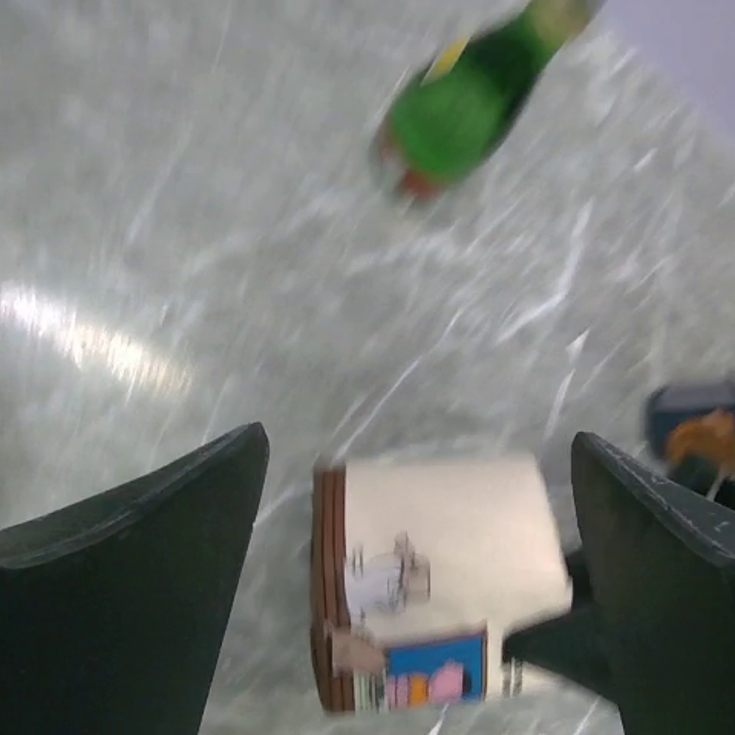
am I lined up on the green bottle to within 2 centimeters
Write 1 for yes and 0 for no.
0

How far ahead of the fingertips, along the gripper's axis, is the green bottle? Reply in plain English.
Only counting the approach direction, the green bottle is forward of the fingertip plane by 24 centimeters.

